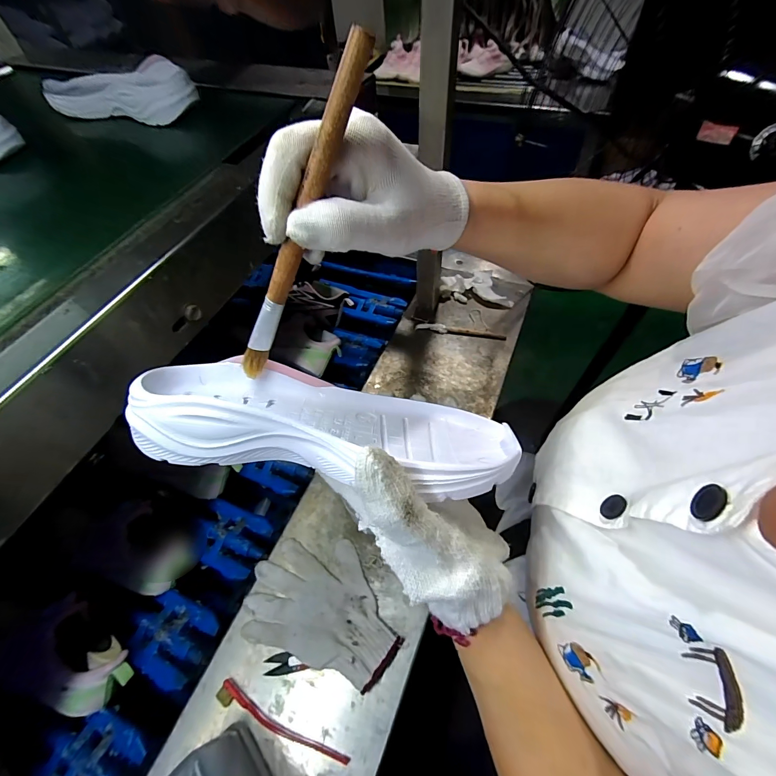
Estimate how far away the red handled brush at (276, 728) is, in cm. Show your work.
Opposite edges: (223, 682), (346, 765)
Physical size across the line of sight ≈ 17.0 cm
Size in pixels = sqrt((346 - 223)^2 + (765 - 682)^2) = 148 px
Focal length ≈ 360 px
Distance = focal length * physical size / size in pixels = 360 * 17.0 / 148 = 41.4 cm
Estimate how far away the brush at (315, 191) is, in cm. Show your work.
Opposite edges: (365, 31), (249, 378)
Physical size across the line of sight ≈ 19.6 cm
Size in pixels = sqrt((365 - 249)^2 + (378 - 31)^2) = 366 px
Distance = focal length * physical size / size in pixels = 360 * 19.6 / 366 = 19.3 cm
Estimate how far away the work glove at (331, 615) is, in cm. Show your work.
Opposite edges: (255, 570), (403, 639)
Physical size across the line of sight ≈ 21.4 cm
Size in pixels = sqrt((403 - 255)^2 + (639 - 570)^2) = 163 px
Distance = focal length * physical size / size in pixels = 360 * 21.4 / 163 = 47.3 cm
